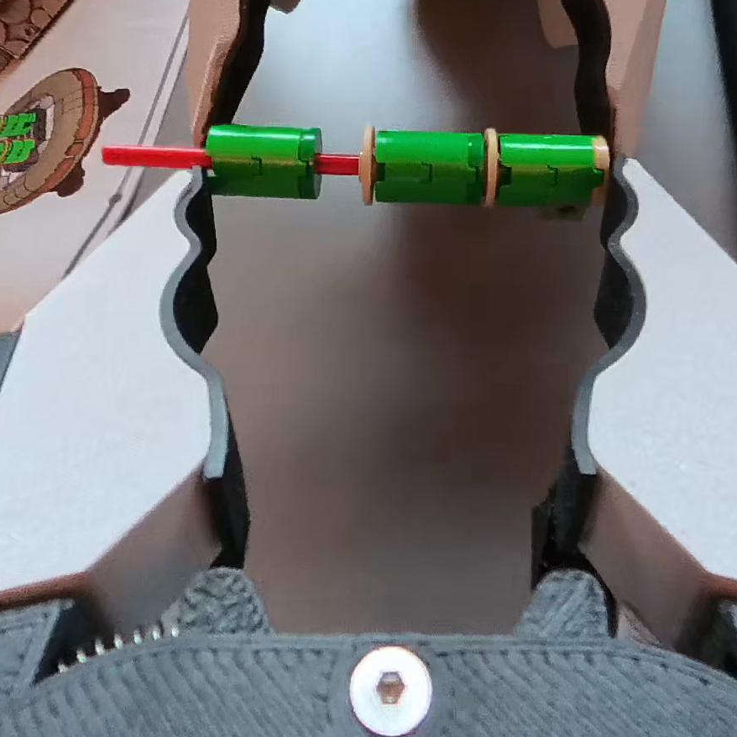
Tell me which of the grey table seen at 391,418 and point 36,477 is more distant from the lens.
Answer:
The grey table seen at 391,418
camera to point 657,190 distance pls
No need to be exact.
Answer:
Around 11 cm
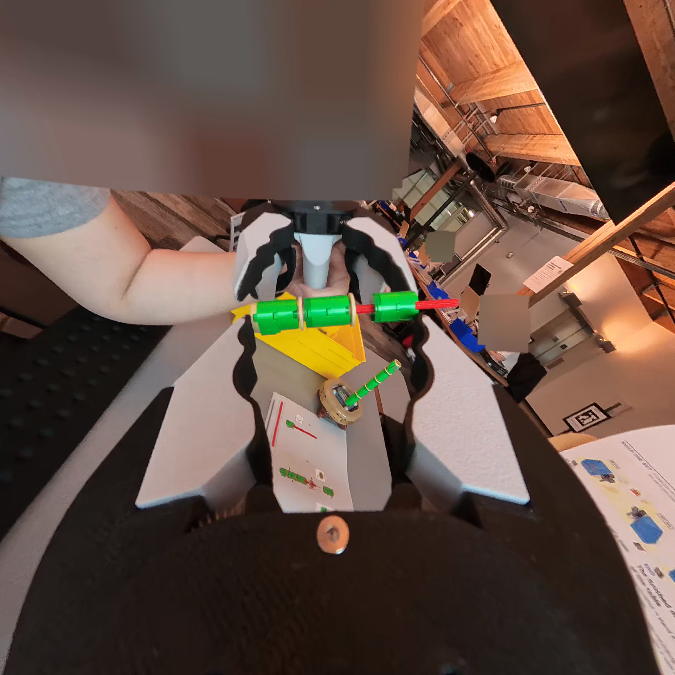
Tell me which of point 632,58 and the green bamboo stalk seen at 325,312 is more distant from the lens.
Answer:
Point 632,58
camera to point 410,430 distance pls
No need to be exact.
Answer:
Around 7 cm
